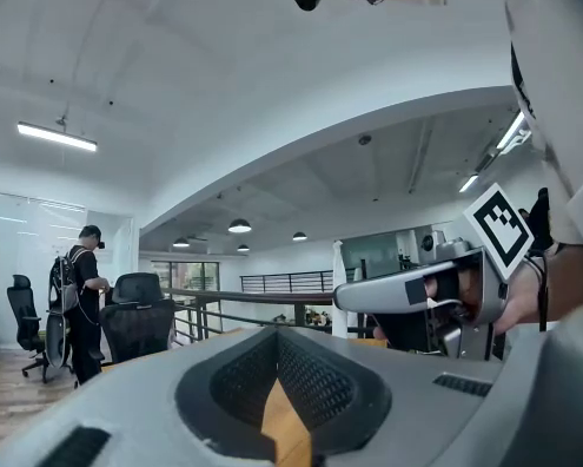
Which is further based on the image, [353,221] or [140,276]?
[353,221]

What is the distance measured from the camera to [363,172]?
15.279 feet

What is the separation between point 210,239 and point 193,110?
182.96 inches

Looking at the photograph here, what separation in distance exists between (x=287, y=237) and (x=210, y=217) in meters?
3.378

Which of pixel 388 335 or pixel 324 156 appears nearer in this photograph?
pixel 388 335

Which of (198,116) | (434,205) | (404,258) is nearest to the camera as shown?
(198,116)

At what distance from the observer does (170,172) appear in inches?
96.95

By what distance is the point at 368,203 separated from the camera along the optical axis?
21.575 ft

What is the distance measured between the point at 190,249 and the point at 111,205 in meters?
3.783

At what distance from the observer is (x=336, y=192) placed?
5.850m

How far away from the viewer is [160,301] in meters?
0.946

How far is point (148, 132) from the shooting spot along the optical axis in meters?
2.315

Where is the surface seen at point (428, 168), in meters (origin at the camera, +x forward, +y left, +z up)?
(4.186, -3.784, 1.810)

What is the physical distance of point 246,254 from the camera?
8.604 metres

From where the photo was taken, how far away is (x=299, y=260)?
766.3cm

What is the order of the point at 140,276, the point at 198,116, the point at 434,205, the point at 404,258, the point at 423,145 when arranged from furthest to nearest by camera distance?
the point at 404,258 > the point at 434,205 > the point at 423,145 > the point at 198,116 > the point at 140,276

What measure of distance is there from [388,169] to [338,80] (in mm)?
4004

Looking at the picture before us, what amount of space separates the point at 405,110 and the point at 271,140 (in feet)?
3.531

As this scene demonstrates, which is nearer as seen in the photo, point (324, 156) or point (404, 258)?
point (324, 156)

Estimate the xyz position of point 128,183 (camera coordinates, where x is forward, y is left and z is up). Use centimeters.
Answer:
(264.2, 318.5, 103.9)

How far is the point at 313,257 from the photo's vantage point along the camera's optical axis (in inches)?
292.65

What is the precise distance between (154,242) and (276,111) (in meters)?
5.958

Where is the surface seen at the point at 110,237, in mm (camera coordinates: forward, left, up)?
(2330, 3326, -45)
